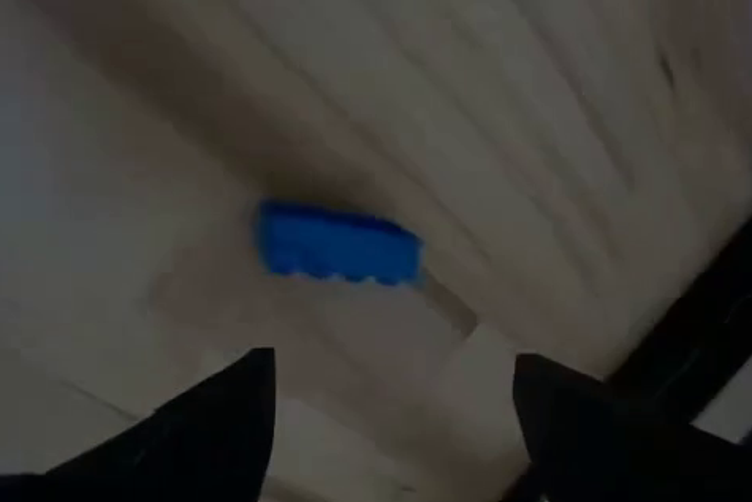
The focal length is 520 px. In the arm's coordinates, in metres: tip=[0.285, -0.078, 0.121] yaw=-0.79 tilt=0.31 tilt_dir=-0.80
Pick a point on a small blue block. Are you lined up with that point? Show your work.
Small blue block: at (320, 241)
Where the gripper would land: (301, 242)
Offset right in the picture ~ 0.008 m
Offset up in the picture ~ 0.000 m
Picture right, in the arm's axes = (cos(yaw), sin(yaw)) = (cos(-0.79), sin(-0.79)) = (0.704, -0.710)
Picture up, in the arm's axes = (-sin(yaw), cos(yaw)) = (0.710, 0.704)
Move = offset right * picture right + offset up * picture up = 0.008 * (0.704, -0.710) + 0.000 * (0.710, 0.704) = (0.006, -0.006) m
Goal = tip + move = (0.285, -0.078) + (0.006, -0.006) = (0.291, -0.084) m
Length of the move = sqrt(0.006**2 + (-0.006)**2) = 0.008 m
Lined up (within 0.02 m)? 0.008 < 0.02, so yes
